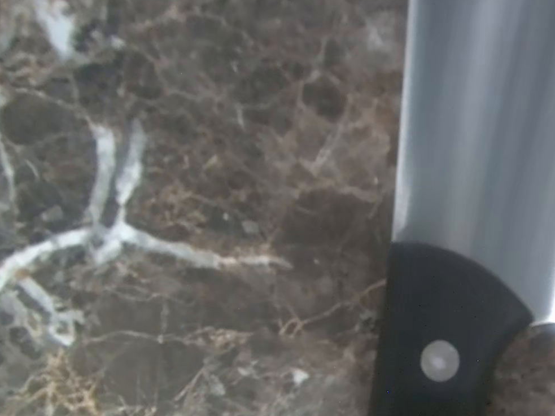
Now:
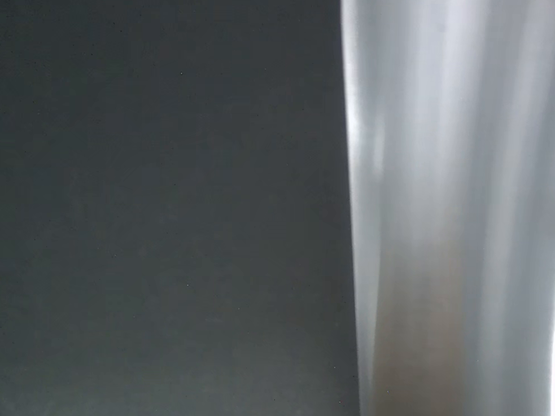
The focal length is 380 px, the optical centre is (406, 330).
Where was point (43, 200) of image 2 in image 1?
out of view
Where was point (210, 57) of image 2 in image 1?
out of view
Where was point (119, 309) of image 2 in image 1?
out of view
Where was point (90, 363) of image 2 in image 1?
out of view
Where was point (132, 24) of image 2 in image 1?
out of view
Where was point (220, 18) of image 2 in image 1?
out of view
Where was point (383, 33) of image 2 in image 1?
out of view
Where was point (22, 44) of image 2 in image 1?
out of view
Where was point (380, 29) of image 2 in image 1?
out of view
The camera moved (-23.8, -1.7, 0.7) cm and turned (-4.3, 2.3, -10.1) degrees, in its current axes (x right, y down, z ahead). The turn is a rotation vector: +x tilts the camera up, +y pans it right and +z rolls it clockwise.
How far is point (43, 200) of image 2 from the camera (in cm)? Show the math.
In image 1: out of view, so can't triangulate
Estimated depth ≈ 8.6 cm
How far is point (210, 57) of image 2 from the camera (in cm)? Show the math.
In image 1: out of view, so can't triangulate
Estimated depth ≈ 7.9 cm
